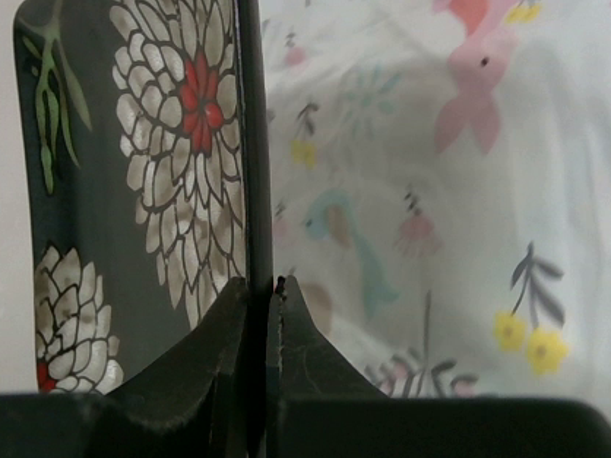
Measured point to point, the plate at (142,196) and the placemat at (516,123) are 5.1 in apart.
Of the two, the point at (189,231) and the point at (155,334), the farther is the point at (155,334).
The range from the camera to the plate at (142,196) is 7.9 in.
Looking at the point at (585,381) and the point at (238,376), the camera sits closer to the point at (238,376).
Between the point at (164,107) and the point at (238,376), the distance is 4.6 in.
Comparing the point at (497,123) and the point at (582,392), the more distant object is the point at (497,123).
